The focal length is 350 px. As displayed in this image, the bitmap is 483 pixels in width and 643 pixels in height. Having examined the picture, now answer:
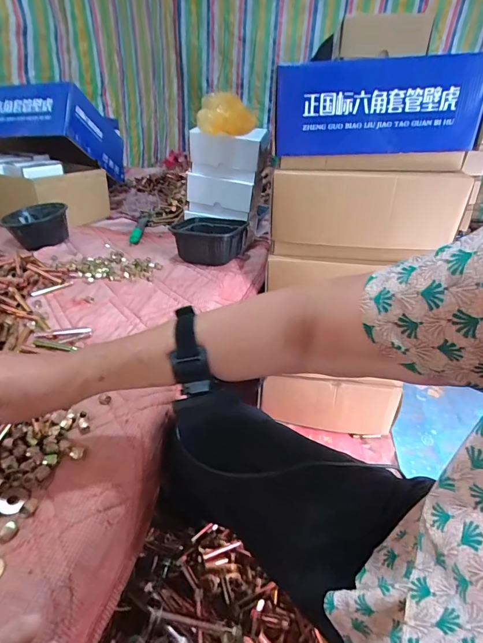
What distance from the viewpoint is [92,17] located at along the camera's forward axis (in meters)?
1.439

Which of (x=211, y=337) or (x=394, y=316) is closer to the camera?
(x=394, y=316)

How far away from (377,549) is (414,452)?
0.720 m

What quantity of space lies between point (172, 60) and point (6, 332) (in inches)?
85.26

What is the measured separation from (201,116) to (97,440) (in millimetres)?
752

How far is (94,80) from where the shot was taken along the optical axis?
1.550 metres

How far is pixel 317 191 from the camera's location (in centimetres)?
72.8

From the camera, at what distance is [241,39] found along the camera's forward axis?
83.74 inches

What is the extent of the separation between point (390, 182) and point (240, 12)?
2067 mm

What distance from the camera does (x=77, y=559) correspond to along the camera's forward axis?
31.2 cm

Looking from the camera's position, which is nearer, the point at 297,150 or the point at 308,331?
the point at 308,331

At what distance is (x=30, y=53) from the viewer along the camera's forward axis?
1213 mm

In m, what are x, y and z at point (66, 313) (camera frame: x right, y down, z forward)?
(-0.321, -0.015, 0.650)

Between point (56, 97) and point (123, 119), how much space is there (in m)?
0.951

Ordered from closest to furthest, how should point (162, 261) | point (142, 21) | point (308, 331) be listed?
point (308, 331), point (162, 261), point (142, 21)

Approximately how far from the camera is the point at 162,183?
153.8 centimetres

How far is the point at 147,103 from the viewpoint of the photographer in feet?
6.668

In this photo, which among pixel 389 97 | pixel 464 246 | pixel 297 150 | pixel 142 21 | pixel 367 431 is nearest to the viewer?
pixel 464 246

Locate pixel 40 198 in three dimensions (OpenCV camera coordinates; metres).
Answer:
(-0.540, -0.331, 0.951)

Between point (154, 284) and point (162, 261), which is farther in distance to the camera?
point (162, 261)

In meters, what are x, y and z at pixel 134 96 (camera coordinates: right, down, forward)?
(-0.568, -1.193, 1.880)

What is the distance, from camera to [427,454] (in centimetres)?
95.6

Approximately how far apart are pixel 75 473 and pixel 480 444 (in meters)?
0.366
